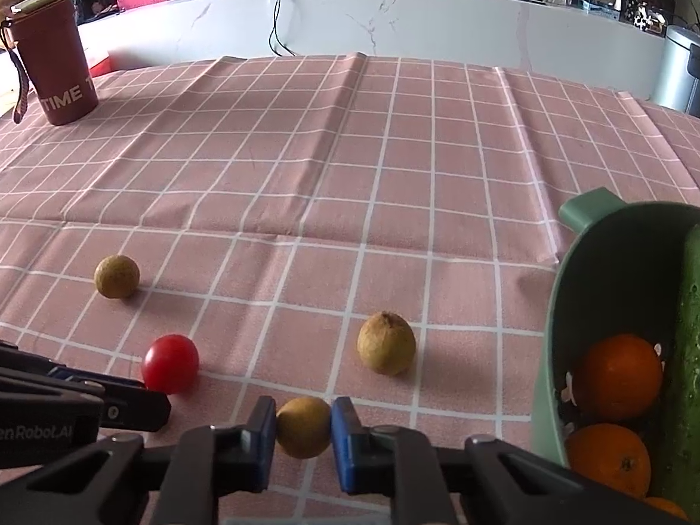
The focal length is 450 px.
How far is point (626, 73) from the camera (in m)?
1.20
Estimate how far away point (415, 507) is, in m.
0.06
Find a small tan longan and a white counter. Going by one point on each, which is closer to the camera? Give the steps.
Small tan longan: at (304, 428), depth ≈ 12.7 cm
White counter: at (372, 19), depth ≈ 135.6 cm
Compare the depths: 12.7 < 135.6
Closer: small tan longan
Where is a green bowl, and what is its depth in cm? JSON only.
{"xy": [554, 311], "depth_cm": 11.6}
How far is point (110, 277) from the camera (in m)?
0.23
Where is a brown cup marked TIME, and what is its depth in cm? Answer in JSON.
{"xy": [57, 61], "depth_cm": 39.7}
